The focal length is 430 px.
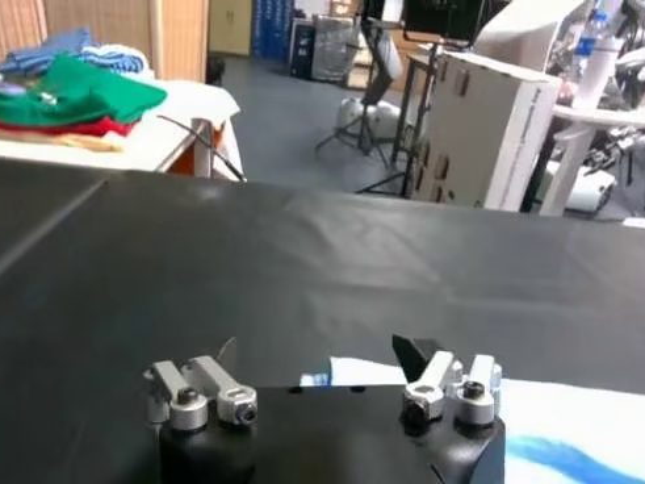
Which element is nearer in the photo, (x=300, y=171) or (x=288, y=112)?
(x=300, y=171)

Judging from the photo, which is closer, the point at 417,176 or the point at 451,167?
the point at 451,167

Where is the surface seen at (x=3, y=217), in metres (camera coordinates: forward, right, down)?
(0.392, -0.304, -0.023)

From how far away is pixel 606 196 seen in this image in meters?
2.771

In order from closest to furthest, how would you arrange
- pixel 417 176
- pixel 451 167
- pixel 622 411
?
pixel 622 411 → pixel 451 167 → pixel 417 176

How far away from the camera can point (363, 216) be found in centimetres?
48.7

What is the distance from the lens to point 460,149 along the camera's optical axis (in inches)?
59.73

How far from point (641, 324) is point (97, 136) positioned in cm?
64.1

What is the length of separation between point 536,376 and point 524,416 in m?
0.046

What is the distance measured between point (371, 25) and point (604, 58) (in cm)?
216.2

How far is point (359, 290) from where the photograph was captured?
0.368 m

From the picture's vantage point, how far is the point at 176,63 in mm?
2021

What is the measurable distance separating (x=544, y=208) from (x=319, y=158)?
1.827 meters

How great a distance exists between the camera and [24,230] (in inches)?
14.84

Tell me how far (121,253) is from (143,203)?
0.099 meters

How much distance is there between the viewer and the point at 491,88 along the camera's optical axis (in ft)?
4.260

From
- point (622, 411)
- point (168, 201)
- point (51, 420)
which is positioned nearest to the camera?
point (51, 420)

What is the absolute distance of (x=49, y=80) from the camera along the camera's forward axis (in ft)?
2.359

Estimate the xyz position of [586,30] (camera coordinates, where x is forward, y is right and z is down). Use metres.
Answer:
(1.317, 0.786, -0.629)

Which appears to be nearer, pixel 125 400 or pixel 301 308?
pixel 125 400

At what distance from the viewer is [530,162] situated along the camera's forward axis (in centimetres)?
125.0

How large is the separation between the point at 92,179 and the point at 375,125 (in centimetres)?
325.5

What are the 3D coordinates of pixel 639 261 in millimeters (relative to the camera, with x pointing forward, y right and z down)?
(476, 339, 20)
